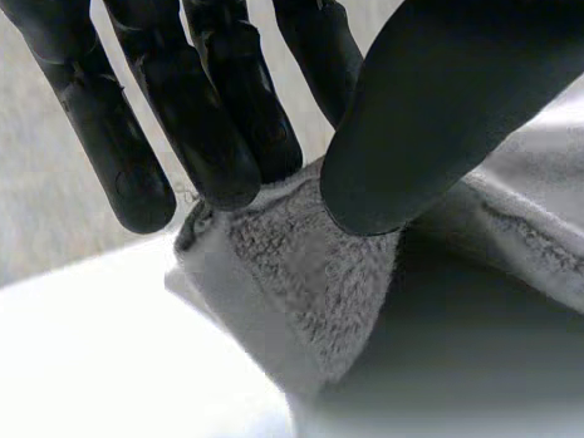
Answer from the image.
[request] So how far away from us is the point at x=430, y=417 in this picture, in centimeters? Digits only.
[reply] 21.6
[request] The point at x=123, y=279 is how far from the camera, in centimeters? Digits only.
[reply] 51.1
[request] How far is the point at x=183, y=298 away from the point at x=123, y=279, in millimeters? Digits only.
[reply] 123
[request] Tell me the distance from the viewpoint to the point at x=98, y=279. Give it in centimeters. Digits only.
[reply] 53.3
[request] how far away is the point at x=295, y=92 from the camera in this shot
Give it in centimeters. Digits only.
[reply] 66.5
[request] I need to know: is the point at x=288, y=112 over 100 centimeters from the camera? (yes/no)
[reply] No.
